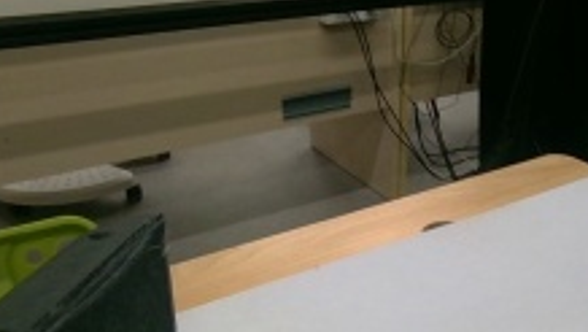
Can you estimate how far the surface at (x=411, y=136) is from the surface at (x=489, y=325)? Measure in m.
1.498 m
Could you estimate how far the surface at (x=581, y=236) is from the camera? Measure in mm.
483 mm
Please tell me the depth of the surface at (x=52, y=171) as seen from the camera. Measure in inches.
55.6 in
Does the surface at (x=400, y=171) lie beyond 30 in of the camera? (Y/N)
Y
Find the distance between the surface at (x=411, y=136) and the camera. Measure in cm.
185.1 cm
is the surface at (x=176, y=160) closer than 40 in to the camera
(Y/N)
N
